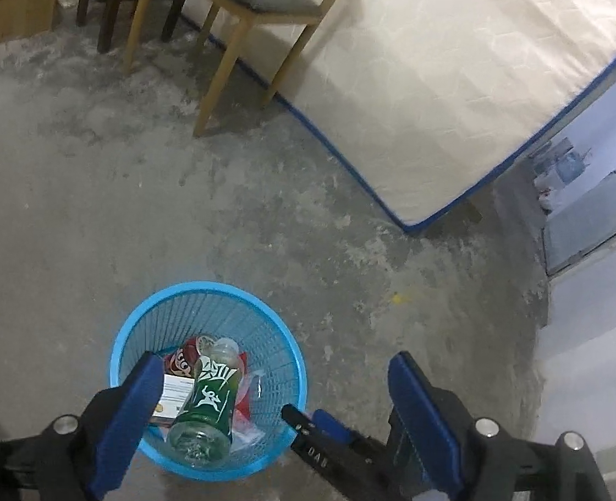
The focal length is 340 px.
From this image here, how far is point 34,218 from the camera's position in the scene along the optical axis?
50.0 centimetres

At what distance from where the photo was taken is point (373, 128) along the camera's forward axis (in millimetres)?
1000

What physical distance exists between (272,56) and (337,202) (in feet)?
1.877

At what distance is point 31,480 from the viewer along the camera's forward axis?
46 millimetres

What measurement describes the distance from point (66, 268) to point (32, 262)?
0.237ft

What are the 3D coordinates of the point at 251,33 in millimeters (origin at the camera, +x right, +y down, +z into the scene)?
(-179, -781, 1025)

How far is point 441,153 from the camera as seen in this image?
0.925 m

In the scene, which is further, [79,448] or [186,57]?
[186,57]

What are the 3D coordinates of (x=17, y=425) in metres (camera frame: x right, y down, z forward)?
(-0.445, 0.268, 0.326)

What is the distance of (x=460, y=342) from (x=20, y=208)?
125.4cm

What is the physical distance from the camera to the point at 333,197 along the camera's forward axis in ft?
3.263

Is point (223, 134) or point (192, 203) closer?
point (192, 203)

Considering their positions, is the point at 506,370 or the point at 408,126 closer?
the point at 408,126

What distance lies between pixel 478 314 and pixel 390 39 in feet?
3.242

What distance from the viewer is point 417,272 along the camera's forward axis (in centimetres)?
104.7

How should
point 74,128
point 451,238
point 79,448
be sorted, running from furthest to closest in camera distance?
point 451,238 → point 74,128 → point 79,448

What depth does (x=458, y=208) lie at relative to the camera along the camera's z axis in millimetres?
1497

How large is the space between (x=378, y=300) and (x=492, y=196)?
5.047 feet

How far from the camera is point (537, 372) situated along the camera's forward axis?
1292 mm

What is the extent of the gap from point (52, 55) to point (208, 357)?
1.035 metres

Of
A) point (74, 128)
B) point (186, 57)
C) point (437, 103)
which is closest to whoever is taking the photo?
point (74, 128)

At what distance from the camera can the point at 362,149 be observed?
1.053m

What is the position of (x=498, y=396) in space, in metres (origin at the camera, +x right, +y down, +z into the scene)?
(0.713, 0.510, 1.014)
